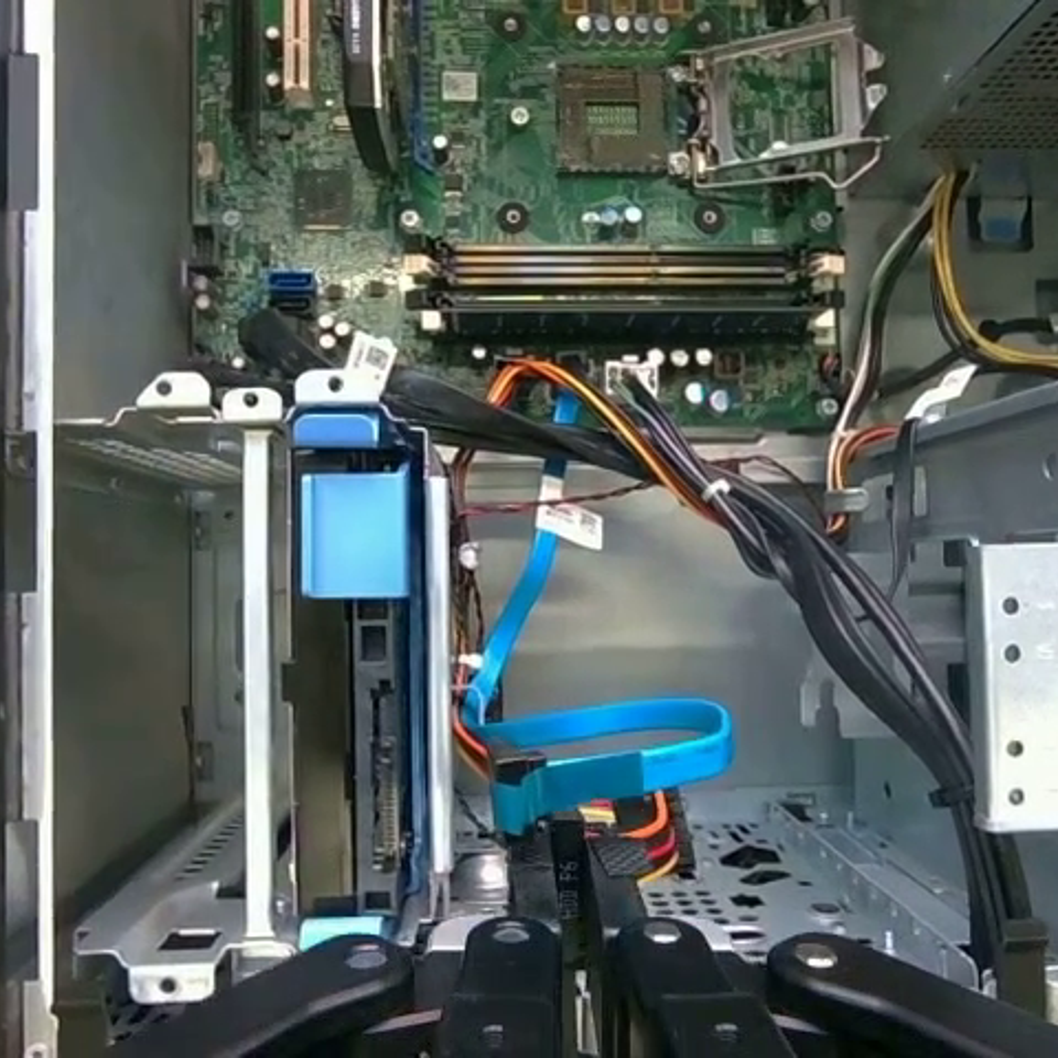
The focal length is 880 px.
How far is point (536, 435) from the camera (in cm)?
26.7
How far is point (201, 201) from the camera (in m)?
0.324
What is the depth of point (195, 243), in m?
0.318
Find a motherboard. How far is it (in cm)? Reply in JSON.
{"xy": [455, 177], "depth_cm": 32.6}
